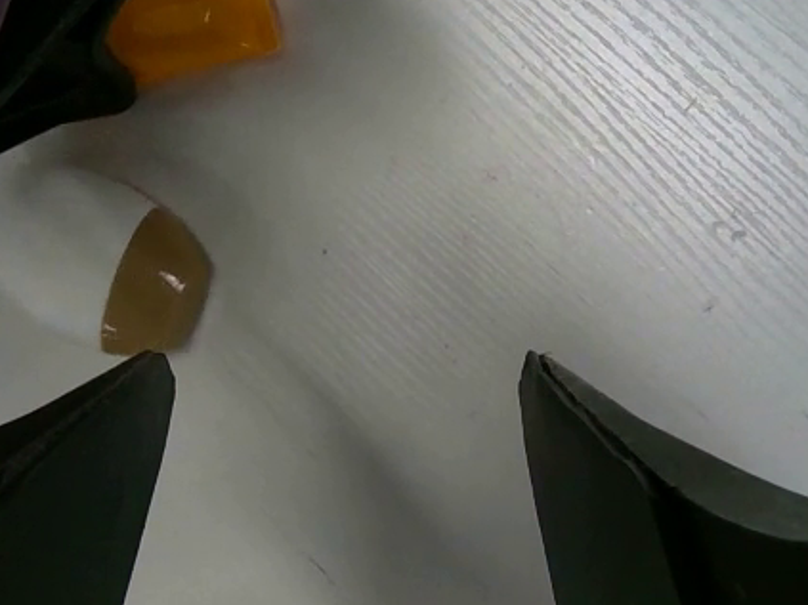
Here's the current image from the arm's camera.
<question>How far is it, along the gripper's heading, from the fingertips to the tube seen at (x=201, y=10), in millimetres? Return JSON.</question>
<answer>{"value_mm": 151}</answer>
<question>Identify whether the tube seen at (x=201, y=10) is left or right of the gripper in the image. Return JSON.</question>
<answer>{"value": "left"}</answer>
